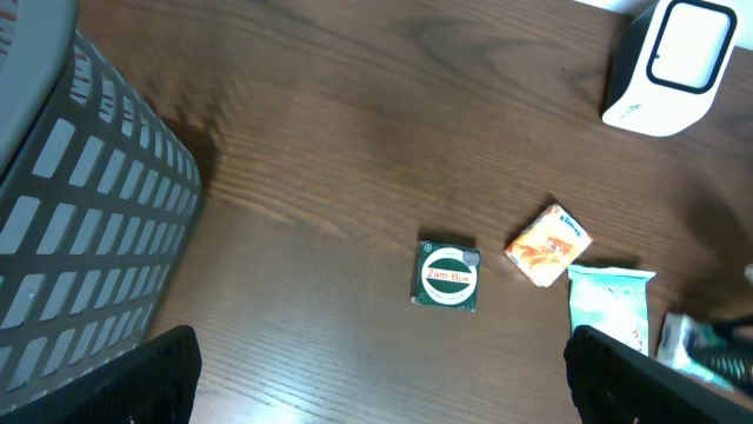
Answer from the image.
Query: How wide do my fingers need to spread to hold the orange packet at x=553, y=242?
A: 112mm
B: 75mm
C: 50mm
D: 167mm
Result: B: 75mm
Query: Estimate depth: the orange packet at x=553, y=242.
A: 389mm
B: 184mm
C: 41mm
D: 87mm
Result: A: 389mm
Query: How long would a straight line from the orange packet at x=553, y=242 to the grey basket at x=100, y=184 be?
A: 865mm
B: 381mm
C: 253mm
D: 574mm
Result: B: 381mm
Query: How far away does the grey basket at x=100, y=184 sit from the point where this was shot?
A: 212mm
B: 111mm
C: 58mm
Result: A: 212mm
